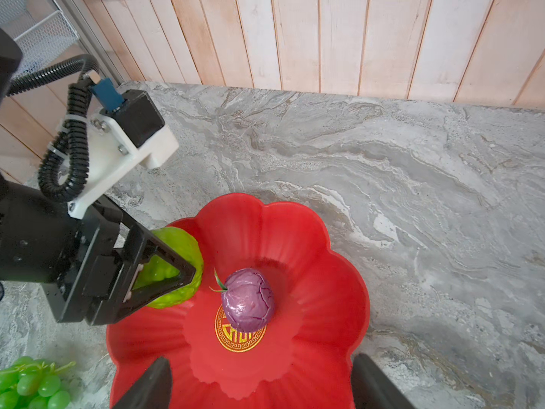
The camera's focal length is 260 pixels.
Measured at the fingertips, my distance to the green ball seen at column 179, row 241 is 16.4cm.
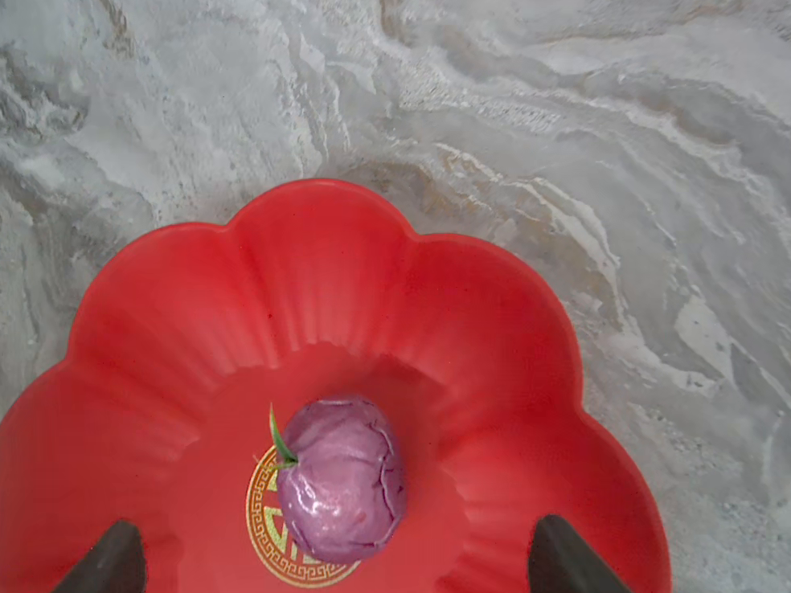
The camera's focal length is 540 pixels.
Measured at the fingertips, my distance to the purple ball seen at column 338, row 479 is 10.6cm.
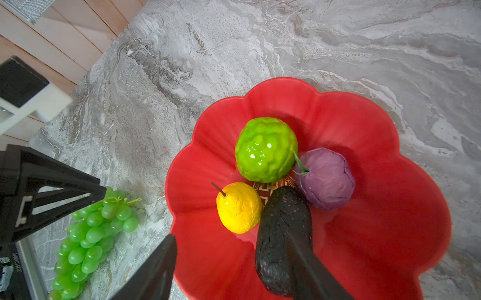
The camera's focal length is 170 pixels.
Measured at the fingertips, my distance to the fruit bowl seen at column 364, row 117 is 17.4cm.
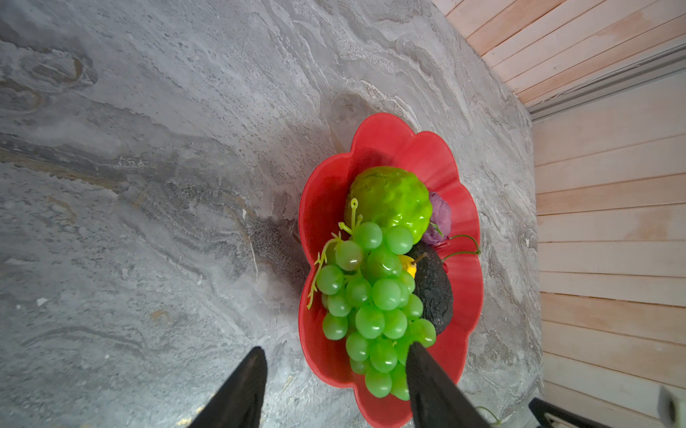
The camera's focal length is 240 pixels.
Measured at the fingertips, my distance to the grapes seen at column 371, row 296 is 6.6cm.
